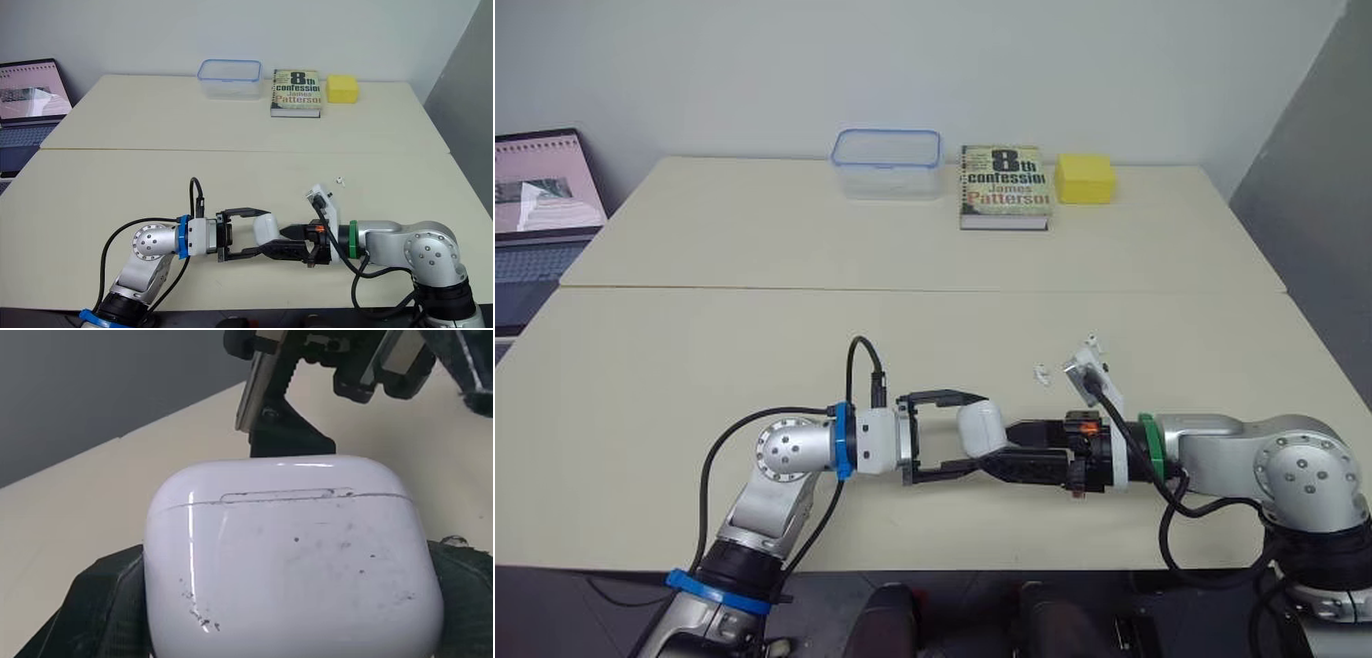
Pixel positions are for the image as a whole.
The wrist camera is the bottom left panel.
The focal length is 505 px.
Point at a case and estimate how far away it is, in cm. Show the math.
Position in the image: (295, 576)
Edges: (146, 585), (431, 565)
Span in the image = sqrt((431 - 146)^2 + (585 - 565)^2) = 286 px
Actual span: about 4.8 cm
Depth = focal length * actual span / span in the image = 505 * 4.8 / 286 = 8.5 cm
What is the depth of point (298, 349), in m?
0.134
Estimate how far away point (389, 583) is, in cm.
8.2
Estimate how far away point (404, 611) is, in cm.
8.0
